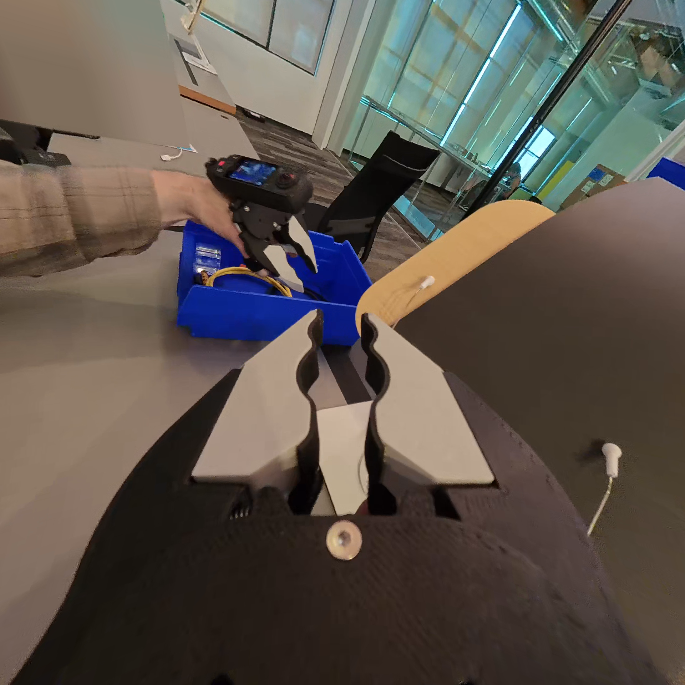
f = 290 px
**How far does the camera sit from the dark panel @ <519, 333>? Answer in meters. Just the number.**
0.259

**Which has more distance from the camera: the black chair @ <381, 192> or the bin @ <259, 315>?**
black chair

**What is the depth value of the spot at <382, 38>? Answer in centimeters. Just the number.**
382.6

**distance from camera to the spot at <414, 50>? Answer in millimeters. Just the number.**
4242

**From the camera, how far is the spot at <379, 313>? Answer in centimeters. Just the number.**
30.4

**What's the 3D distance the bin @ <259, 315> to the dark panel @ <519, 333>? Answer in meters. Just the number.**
0.307

